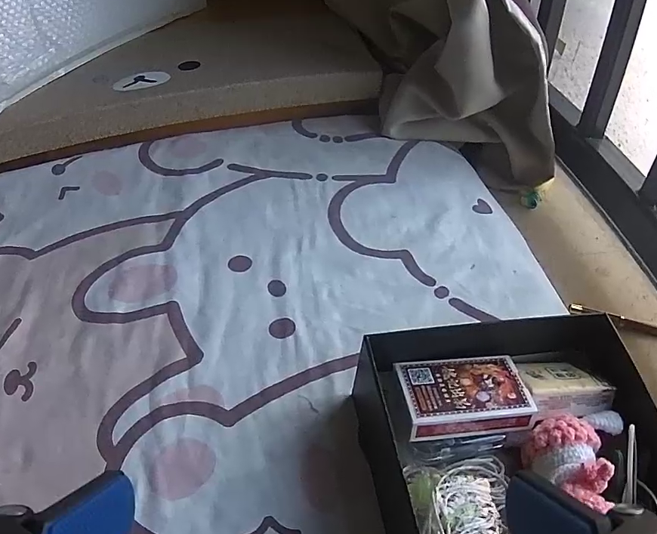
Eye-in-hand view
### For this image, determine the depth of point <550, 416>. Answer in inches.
Estimated at 14.6 in.

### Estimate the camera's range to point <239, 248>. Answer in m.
Somewhere near 0.504 m.

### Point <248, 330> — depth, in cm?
The depth is 43.8 cm.

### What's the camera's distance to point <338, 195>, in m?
Roughly 0.569 m.

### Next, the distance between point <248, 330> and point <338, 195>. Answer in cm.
I get 19.3 cm.

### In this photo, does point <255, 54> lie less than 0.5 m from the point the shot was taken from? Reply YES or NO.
NO

